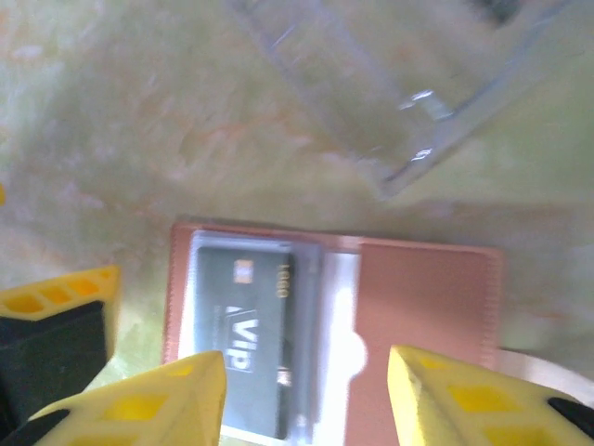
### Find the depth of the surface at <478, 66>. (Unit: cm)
15.7 cm, roughly.

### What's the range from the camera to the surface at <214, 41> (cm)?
Looks like 20.0 cm.

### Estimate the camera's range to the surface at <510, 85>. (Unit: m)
Looks like 0.153 m.

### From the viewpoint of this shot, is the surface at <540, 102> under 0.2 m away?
yes

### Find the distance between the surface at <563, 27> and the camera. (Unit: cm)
It's 14.8 cm away.

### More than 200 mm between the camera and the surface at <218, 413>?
no

